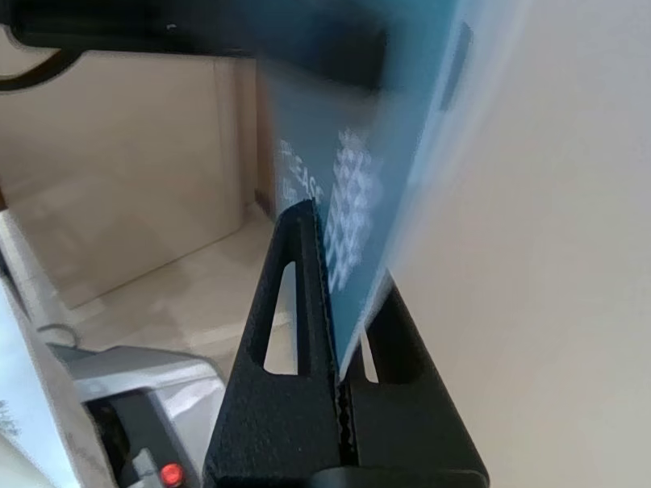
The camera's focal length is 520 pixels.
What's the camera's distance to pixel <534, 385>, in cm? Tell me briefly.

It's about 55.7 cm away.

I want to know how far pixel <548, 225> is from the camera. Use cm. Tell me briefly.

It's about 43.8 cm away.

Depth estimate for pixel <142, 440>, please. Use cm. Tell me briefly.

Close to 67.7 cm.

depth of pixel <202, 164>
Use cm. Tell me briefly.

98.6 cm.

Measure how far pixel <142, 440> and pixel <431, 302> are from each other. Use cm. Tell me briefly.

I get 42.6 cm.

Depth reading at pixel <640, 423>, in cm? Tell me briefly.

That's 47.2 cm.

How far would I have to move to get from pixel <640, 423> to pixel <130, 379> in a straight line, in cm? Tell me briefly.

It comes to 59.6 cm.

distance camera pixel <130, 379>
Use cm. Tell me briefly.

Its depth is about 70.4 cm.

